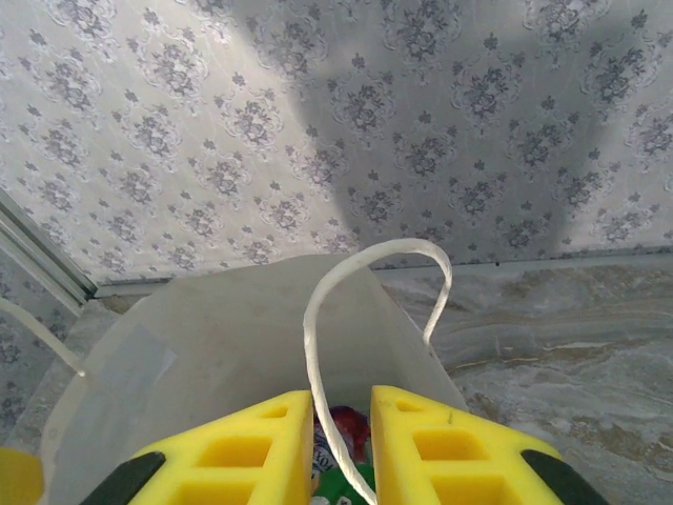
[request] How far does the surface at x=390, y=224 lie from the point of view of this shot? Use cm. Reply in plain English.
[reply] The surface at x=390, y=224 sits 51.9 cm from the camera.
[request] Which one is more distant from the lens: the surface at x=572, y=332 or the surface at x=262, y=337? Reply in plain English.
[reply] Seen from the camera, of the surface at x=572, y=332 and the surface at x=262, y=337 the further one is the surface at x=572, y=332.
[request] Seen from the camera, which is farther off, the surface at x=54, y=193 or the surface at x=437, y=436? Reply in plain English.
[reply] Looking at the surface at x=54, y=193 and the surface at x=437, y=436, the one further back is the surface at x=54, y=193.
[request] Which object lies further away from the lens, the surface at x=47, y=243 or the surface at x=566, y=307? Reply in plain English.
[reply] Of the two, the surface at x=47, y=243 and the surface at x=566, y=307, the farther is the surface at x=47, y=243.
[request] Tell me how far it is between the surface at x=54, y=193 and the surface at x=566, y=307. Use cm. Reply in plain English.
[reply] Taking depth into account, the surface at x=54, y=193 and the surface at x=566, y=307 are 64.4 cm apart.
